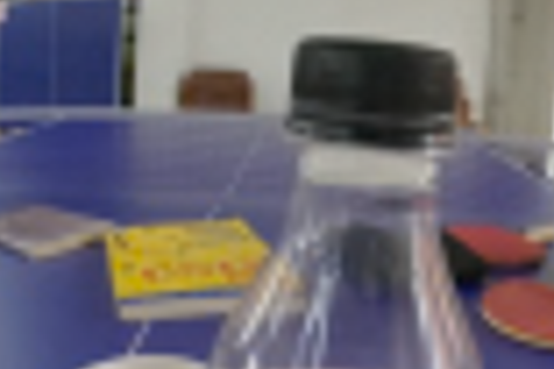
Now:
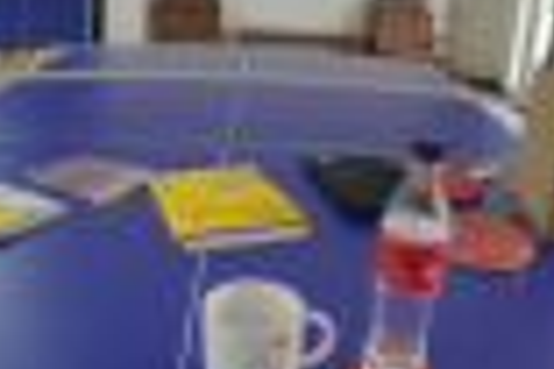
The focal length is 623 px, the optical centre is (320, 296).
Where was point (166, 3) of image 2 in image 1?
[197, 88]
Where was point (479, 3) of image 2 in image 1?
[516, 88]
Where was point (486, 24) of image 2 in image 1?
[524, 109]
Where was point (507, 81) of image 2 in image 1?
[547, 169]
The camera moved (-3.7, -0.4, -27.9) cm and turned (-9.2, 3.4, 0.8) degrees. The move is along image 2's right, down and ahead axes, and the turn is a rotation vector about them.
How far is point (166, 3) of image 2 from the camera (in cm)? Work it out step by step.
Match in image 1: (197, 88)
Lens distortion: too large to triangulate
Depth by eye ≈ 541.5 cm
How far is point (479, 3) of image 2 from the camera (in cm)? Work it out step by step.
Match in image 1: (516, 88)
Lens distortion: too large to triangulate
Depth by eye ≈ 608.8 cm
